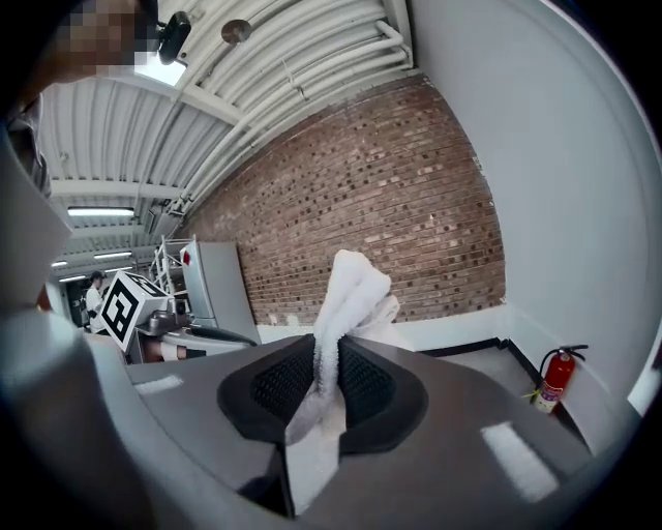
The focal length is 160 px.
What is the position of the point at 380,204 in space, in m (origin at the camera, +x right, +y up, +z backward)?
(0.411, 0.436, -1.166)

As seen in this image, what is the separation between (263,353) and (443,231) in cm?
130.3

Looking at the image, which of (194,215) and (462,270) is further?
(194,215)

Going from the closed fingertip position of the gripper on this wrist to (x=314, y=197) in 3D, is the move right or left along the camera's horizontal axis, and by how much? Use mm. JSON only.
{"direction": "left", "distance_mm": 114}

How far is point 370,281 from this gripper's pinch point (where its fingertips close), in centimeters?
5.3

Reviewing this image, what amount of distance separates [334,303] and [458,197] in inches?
52.91

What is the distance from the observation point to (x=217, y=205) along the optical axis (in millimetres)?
2066

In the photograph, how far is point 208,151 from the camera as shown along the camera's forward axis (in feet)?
5.373

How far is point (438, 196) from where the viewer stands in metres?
0.977

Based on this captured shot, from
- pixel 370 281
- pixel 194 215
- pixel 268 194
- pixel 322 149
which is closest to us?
pixel 370 281

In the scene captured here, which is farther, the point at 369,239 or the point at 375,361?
the point at 369,239

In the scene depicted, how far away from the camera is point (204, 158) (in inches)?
67.98

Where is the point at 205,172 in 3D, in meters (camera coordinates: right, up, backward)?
(-1.681, 1.196, -1.654)

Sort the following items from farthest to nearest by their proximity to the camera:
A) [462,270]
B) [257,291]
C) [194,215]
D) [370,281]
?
[194,215]
[257,291]
[462,270]
[370,281]

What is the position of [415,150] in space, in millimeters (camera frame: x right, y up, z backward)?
(685, 856, -990)

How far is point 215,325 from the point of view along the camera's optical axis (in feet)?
4.505

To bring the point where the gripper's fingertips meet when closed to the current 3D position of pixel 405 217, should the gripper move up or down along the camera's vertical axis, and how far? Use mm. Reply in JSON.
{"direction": "up", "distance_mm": 370}

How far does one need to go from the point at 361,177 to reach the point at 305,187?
0.538 meters

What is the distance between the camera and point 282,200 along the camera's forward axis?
5.042 feet

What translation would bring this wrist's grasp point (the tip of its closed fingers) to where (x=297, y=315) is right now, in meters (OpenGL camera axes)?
(-0.325, -0.548, -1.516)

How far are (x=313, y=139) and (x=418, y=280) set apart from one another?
5.239 ft

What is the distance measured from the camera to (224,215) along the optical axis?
6.559ft

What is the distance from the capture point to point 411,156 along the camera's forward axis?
3.323 feet

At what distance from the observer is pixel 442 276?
1.028 m

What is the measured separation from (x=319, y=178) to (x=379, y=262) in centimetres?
92.2

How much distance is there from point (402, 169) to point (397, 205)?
11.73 inches

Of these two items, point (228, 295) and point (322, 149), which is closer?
point (322, 149)
